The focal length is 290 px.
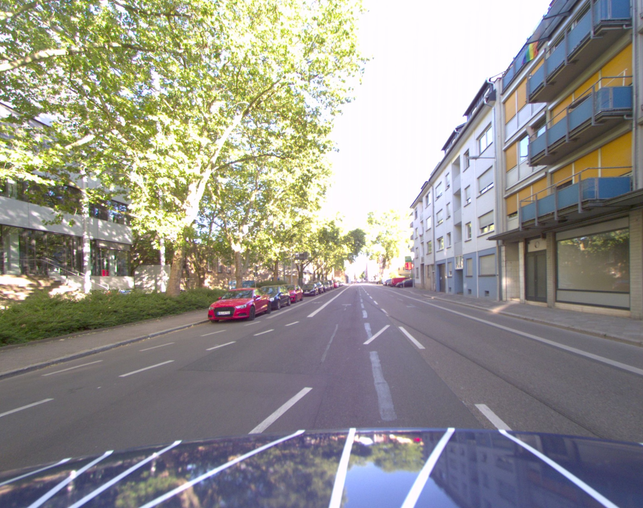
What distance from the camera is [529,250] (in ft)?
44.9

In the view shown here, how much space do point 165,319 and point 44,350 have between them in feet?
17.2

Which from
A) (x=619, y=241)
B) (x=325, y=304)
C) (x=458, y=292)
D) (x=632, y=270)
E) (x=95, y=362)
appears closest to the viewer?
(x=95, y=362)

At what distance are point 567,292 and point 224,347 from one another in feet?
43.6

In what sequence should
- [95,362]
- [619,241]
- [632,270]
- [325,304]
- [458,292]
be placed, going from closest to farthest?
[95,362]
[632,270]
[619,241]
[325,304]
[458,292]

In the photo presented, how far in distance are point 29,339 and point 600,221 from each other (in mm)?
18007

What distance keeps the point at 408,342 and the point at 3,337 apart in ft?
34.3

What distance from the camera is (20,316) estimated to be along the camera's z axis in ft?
30.6

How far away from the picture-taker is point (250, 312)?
1263cm

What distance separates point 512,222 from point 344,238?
37.1 m

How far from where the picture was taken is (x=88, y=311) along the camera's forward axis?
11.2m

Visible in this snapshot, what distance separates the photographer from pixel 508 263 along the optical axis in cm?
1571

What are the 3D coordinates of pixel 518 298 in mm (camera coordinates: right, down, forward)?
(11453, 2552, 15450)

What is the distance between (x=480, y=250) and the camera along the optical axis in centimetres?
1930

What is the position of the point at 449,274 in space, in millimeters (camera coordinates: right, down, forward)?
(12461, 2006, 26658)

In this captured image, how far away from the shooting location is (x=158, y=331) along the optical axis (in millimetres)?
11151

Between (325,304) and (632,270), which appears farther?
(325,304)

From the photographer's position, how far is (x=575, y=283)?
11.5 meters

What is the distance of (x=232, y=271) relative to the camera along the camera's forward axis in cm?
5825

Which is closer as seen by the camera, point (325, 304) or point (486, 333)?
point (486, 333)

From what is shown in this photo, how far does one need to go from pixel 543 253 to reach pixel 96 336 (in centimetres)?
1813

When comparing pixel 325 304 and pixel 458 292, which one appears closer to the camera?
pixel 325 304

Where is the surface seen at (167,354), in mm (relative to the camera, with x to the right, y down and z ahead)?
(-3789, 2567, 7594)
